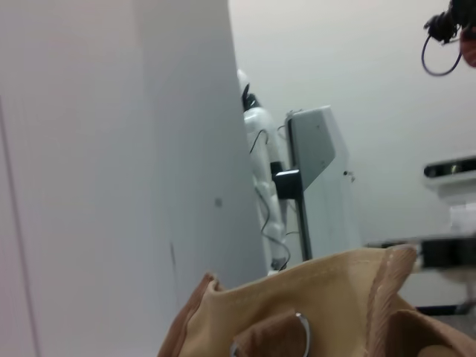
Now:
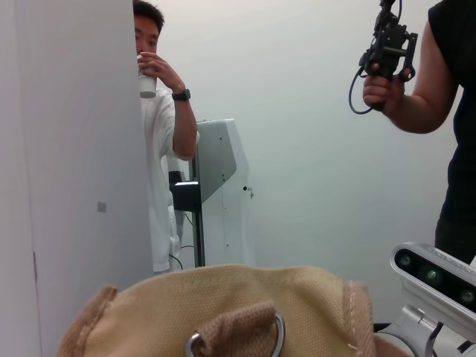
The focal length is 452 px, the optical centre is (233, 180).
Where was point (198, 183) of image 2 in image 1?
[298, 171]
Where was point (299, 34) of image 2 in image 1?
[392, 10]
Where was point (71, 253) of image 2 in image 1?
[198, 243]
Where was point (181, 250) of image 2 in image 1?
[287, 236]
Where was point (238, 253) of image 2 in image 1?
[343, 237]
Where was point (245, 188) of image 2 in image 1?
[345, 173]
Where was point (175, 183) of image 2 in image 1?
[277, 173]
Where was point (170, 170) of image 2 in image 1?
[271, 161]
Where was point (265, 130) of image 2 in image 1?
[363, 112]
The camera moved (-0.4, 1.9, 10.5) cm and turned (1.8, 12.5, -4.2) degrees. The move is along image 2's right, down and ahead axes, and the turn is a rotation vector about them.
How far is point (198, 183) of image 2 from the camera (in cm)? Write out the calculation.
In image 1: (298, 171)
Lens distortion: small
With the camera's turn undone = (298, 171) rotated by (-1.8, -12.5, 4.2) degrees = (199, 186)
Disparity in y = 186 - 183 = 3 px, too small to triangulate
Estimated depth ≈ 205.8 cm
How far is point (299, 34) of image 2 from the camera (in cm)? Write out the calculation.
In image 1: (392, 10)
Lens distortion: small
With the camera's turn undone = (392, 10) rotated by (-1.8, -12.5, 4.2) degrees = (297, 42)
Disparity in y = 42 - 34 = 8 px, too small to triangulate
Estimated depth ≈ 247.2 cm
